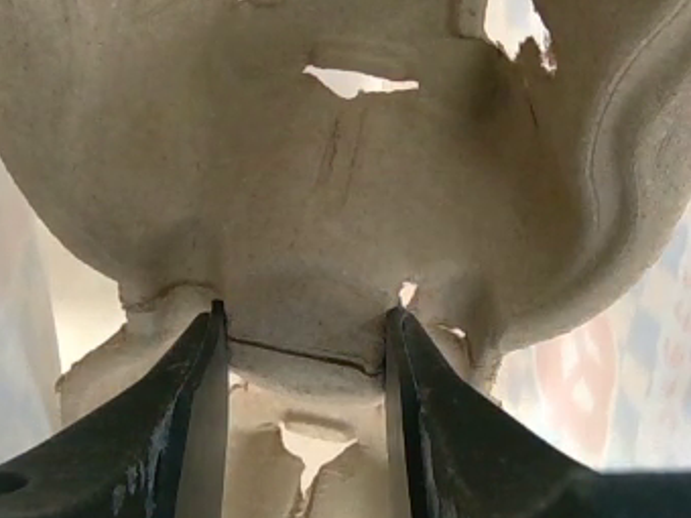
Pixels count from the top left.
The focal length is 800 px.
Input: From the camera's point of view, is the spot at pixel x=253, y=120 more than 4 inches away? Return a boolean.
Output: true
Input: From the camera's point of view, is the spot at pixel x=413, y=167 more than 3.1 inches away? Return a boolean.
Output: true
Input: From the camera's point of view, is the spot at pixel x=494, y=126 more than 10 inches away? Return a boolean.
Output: false
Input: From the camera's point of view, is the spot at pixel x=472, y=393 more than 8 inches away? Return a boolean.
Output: false
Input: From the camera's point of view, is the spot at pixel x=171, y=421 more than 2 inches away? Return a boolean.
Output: true
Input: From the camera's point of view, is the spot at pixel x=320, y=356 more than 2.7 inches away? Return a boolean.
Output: true
